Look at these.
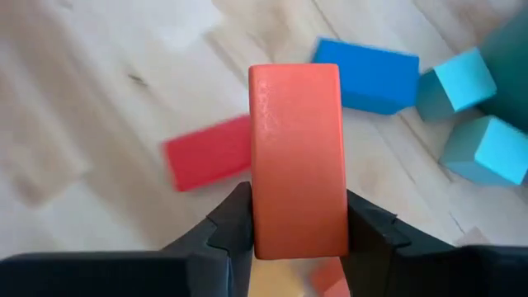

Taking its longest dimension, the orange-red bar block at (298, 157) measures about 6.2 centimeters.
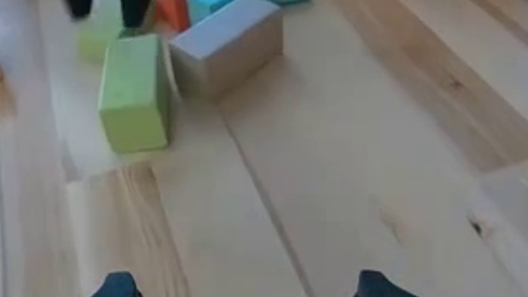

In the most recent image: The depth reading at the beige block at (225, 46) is 29.9 centimeters.
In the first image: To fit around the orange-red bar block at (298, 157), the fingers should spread 2.9 centimeters.
